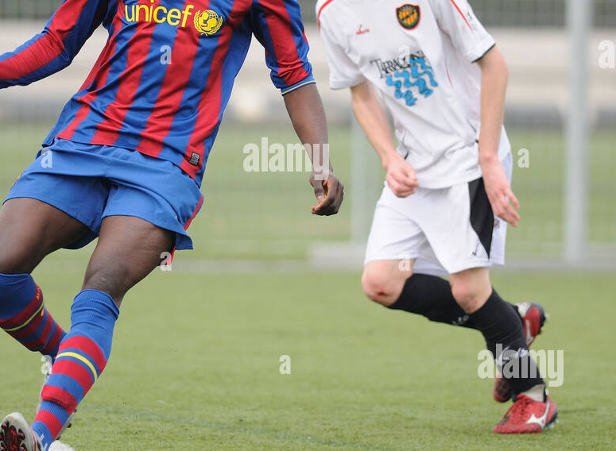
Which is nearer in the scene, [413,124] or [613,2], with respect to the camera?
[413,124]

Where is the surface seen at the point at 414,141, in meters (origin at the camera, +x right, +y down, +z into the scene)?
(0.42, -0.33, 10.71)

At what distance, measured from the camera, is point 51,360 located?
10069 mm

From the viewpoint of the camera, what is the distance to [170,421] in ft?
35.4

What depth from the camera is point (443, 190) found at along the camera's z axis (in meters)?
10.6

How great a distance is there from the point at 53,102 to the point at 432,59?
1177 inches

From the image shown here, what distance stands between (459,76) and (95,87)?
2.20m

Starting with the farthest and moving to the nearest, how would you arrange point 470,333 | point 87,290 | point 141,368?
point 470,333
point 141,368
point 87,290

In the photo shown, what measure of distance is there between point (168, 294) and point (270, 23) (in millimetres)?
9490

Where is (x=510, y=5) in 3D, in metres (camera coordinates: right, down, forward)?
(2.70, -2.94, 35.87)

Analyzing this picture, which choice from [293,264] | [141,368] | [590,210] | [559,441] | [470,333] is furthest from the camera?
[590,210]

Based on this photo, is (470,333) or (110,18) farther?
(470,333)

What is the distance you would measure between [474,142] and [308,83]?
1.37m

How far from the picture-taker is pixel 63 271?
67.8 feet

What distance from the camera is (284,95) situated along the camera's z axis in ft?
31.3

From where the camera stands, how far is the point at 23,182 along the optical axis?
873 cm

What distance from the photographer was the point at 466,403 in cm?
1180

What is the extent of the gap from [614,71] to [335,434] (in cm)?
4201

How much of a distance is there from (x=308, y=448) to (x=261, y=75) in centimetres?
4345

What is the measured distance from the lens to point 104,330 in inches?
322

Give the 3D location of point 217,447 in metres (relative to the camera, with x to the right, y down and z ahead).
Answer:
(-0.33, 0.81, 9.87)

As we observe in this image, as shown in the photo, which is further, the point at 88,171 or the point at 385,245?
the point at 385,245

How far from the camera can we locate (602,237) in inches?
1021
